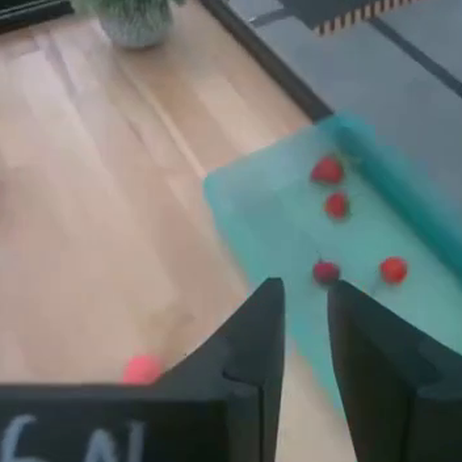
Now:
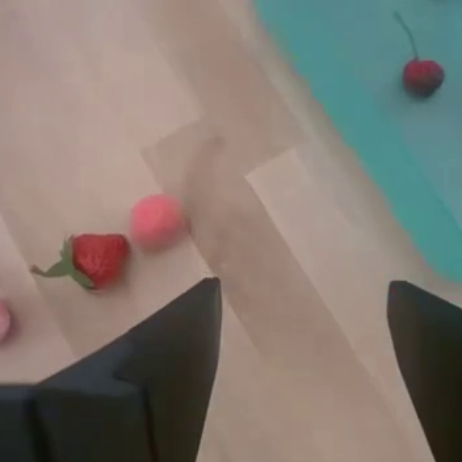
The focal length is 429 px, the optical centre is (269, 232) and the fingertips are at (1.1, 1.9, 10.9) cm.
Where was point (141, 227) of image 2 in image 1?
[129, 377]
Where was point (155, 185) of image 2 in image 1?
[141, 348]
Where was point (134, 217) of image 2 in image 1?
[125, 370]
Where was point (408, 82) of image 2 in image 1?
[317, 275]
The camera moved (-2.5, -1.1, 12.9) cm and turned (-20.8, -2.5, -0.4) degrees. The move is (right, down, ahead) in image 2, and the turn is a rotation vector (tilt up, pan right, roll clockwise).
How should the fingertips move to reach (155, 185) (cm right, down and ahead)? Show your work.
Match in image 1: (141, 348)
Lens distortion: small
Corrected for the turn = (141, 348) rotated by (20.8, 2.5, 0.4) degrees = (165, 188)
Shift in x = 165 - 155 = 10 px
Pixels from centre = 165 - 269 = -104 px
Depth = (focal length * move right - pixels from centre * move ahead) / shift = (429 * (-2.5) - (-104) * 12.9) / 10 = (-1072.5 - (-1341.6)) / 10 = 269.1 / 10 = 26.9 cm
Right of the camera = (x - centre x) * depth / focal length = (155 - 269) * 26.9 / 429 = -7.1 cm
Down from the camera = (y - centre y) * depth / focal length = (185 - 232) * 26.9 / 429 = -2.9 cm
From the fingertips = (right, down, depth) - fingertips = (-7.1, -2.9, 26.9) - (1.1, 1.9, 10.9) = (-8.2, -4.8, 16.0) cm
Would closing now pinch that exact spot? no
